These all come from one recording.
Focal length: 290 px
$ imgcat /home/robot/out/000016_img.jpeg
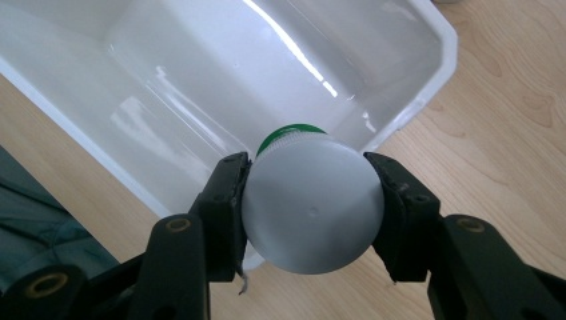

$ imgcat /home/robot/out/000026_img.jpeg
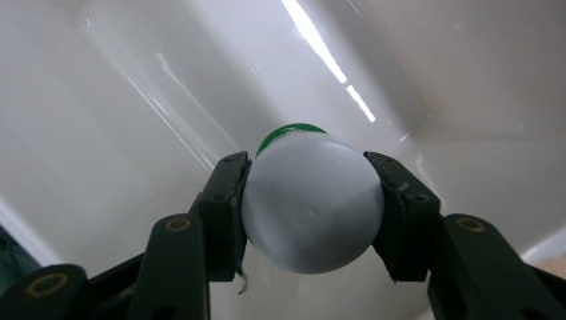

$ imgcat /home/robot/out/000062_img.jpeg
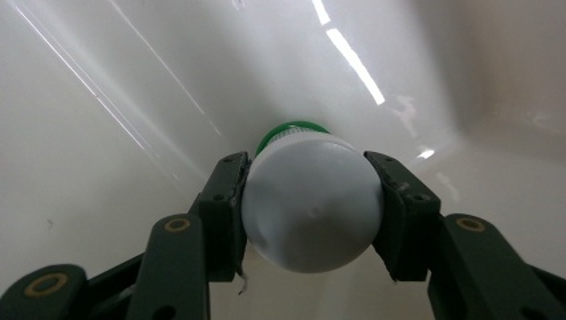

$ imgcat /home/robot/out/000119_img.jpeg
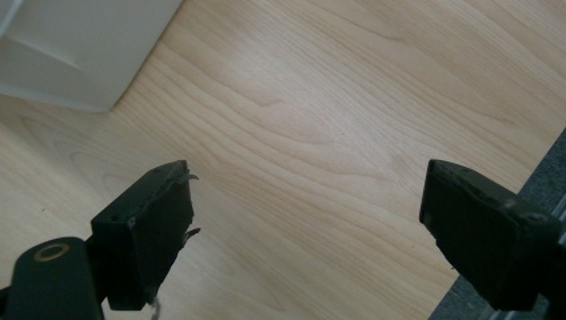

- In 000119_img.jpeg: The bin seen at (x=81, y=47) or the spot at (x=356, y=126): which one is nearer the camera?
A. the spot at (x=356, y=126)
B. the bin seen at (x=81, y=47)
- B
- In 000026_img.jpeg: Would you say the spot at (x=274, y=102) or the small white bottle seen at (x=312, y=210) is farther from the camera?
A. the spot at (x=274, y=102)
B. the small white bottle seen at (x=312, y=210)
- A
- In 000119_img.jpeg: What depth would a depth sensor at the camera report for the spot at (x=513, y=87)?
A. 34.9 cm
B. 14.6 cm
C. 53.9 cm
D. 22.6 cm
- D
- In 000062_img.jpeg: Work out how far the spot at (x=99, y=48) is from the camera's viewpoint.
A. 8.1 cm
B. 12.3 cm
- B
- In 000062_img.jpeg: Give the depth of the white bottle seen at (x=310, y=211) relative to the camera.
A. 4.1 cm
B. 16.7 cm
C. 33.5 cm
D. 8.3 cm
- D
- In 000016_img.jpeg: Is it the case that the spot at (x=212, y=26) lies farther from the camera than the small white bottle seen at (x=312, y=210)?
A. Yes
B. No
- A
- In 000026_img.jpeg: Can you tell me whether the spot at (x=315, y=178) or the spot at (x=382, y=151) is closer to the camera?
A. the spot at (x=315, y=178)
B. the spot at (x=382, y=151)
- A
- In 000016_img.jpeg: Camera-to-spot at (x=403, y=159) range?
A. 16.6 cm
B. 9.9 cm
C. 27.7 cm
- C
